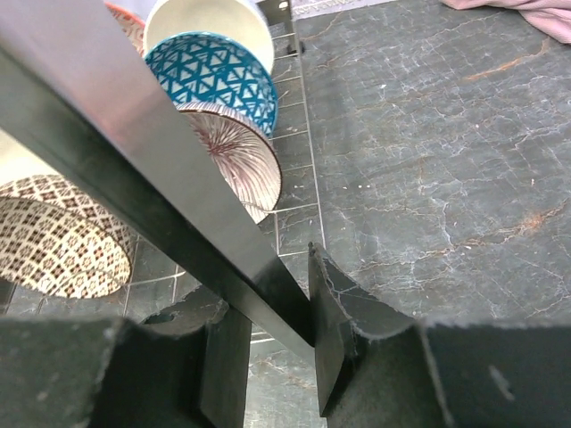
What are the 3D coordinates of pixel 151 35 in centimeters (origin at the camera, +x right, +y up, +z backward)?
(-10.4, 14.0, -26.8)

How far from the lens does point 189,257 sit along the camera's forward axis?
0.07 m

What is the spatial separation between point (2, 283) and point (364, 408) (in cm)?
44.6

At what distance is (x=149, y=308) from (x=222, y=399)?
26.5 centimetres

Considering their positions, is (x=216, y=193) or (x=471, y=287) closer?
(x=216, y=193)

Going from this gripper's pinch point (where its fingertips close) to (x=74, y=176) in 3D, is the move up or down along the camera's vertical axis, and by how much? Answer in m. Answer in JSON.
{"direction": "up", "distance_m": 0.023}

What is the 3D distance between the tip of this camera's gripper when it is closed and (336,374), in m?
0.08

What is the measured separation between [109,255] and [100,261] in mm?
10

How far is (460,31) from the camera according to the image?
15.14 inches

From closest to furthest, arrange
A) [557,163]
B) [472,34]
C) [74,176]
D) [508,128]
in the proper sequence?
[74,176]
[557,163]
[508,128]
[472,34]

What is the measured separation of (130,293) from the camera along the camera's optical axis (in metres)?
0.32

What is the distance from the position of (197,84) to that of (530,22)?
0.35m

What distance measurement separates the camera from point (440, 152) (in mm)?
312

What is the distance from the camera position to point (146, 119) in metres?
0.05

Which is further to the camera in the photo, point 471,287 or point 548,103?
point 548,103

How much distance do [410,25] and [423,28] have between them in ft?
0.05

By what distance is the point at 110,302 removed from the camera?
322mm

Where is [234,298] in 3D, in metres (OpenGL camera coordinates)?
(-0.013, -0.020, -0.085)

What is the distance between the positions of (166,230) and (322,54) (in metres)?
0.42

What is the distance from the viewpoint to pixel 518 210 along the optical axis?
0.876 ft

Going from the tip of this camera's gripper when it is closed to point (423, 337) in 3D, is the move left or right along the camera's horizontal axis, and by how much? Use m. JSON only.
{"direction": "right", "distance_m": 0.016}

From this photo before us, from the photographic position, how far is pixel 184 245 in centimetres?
6.7

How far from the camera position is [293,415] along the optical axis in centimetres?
23.7

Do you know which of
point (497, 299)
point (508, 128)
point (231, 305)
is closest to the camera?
point (231, 305)

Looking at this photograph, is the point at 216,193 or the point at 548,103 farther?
the point at 548,103

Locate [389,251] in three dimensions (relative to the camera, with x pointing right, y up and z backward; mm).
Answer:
(83, -29, -278)

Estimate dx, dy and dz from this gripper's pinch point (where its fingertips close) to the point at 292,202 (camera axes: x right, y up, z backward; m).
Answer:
(0.008, 0.028, -0.177)
